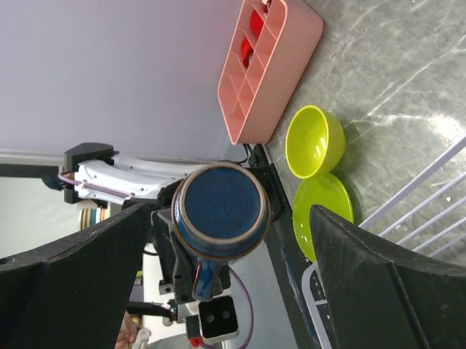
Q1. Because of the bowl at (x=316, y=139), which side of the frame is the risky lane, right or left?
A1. right

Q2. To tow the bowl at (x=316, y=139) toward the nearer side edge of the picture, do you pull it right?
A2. yes

